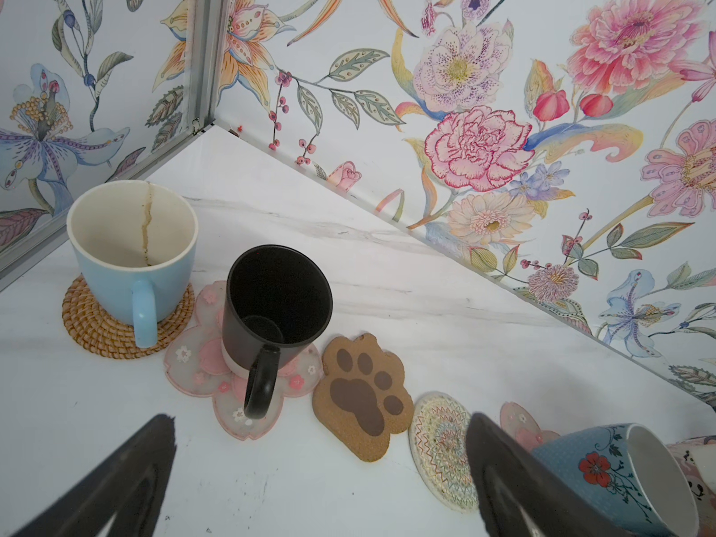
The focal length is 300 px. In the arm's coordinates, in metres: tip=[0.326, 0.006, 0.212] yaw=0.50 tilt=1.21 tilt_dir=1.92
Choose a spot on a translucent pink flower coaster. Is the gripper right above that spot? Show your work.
Translucent pink flower coaster: pixel (201, 375)
Where the gripper would land: (222, 501)
Gap right in the image: about -0.037 m
Gap up in the image: about 0.086 m
Image right, in the arm's axes = (cos(yaw), sin(yaw)) = (cos(0.50), sin(0.50)) = (0.878, 0.479)
Image up, in the arm's axes = (-sin(yaw), cos(yaw)) = (-0.479, 0.878)
Move = gap right * image right + gap up * image up = -0.037 * (0.878, 0.479) + 0.086 * (-0.479, 0.878) = (-0.074, 0.058) m
New position = tip + move = (0.326, 0.006) + (-0.074, 0.058) = (0.252, 0.064) m
Length of the move = sqrt((-0.074)^2 + 0.058^2) = 0.094 m
Lined up (within 0.02 m)? 0.094 >= 0.02, so no
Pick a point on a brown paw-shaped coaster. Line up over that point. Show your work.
Brown paw-shaped coaster: pixel (362, 399)
Where the gripper would land: (222, 501)
Gap right in the image: about 0.129 m
Gap up in the image: about 0.084 m
Image right, in the arm's axes = (cos(yaw), sin(yaw)) = (cos(0.50), sin(0.50)) = (0.878, 0.479)
Image up, in the arm's axes = (-sin(yaw), cos(yaw)) = (-0.479, 0.878)
Move = gap right * image right + gap up * image up = 0.129 * (0.878, 0.479) + 0.084 * (-0.479, 0.878) = (0.073, 0.136) m
New position = tip + move = (0.326, 0.006) + (0.073, 0.136) = (0.399, 0.142) m
Length of the move = sqrt(0.073^2 + 0.136^2) = 0.154 m
Lined up before the move (within 0.02 m)? 0.154 >= 0.02, so no
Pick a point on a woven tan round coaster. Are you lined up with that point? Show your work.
Woven tan round coaster: pixel (96, 330)
Where the gripper would land: (222, 501)
Gap right in the image: about -0.132 m
Gap up in the image: about 0.110 m
Image right, in the arm's axes = (cos(yaw), sin(yaw)) = (cos(0.50), sin(0.50)) = (0.878, 0.479)
Image up, in the arm's axes = (-sin(yaw), cos(yaw)) = (-0.479, 0.878)
Move = gap right * image right + gap up * image up = -0.132 * (0.878, 0.479) + 0.110 * (-0.479, 0.878) = (-0.169, 0.033) m
New position = tip + move = (0.326, 0.006) + (-0.169, 0.033) = (0.157, 0.039) m
Length of the move = sqrt((-0.169)^2 + 0.033^2) = 0.172 m
Lined up (within 0.02 m)? 0.172 >= 0.02, so no
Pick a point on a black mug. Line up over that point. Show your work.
Black mug: pixel (278, 306)
Where the gripper would land: (222, 501)
Gap right in the image: about 0.021 m
Gap up in the image: about 0.148 m
Image right, in the arm's axes = (cos(yaw), sin(yaw)) = (cos(0.50), sin(0.50)) = (0.878, 0.479)
Image up, in the arm's axes = (-sin(yaw), cos(yaw)) = (-0.479, 0.878)
Move = gap right * image right + gap up * image up = 0.021 * (0.878, 0.479) + 0.148 * (-0.479, 0.878) = (-0.052, 0.140) m
New position = tip + move = (0.326, 0.006) + (-0.052, 0.140) = (0.274, 0.146) m
Length of the move = sqrt((-0.052)^2 + 0.140^2) = 0.149 m
Lined up before the move (within 0.02 m)? 0.149 >= 0.02, so no
